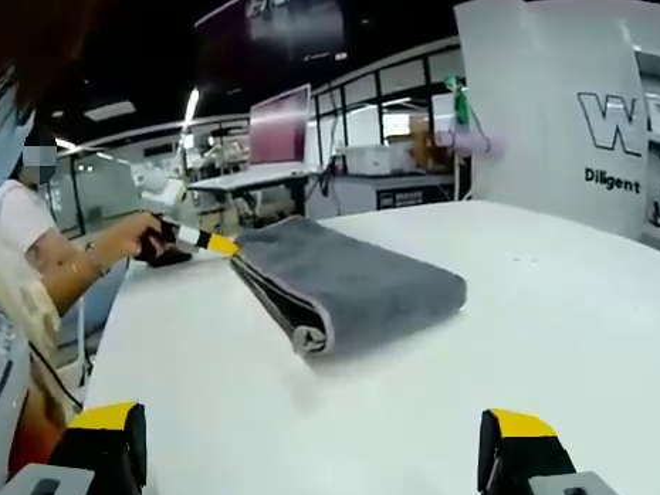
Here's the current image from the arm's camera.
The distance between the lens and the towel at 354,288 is 28 centimeters.
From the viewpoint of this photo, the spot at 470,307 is 31 centimeters away.
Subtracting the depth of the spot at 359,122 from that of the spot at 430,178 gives -247 centimeters.
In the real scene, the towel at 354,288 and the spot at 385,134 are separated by 469 centimeters, point to point.
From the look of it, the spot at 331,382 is 21 centimeters from the camera.
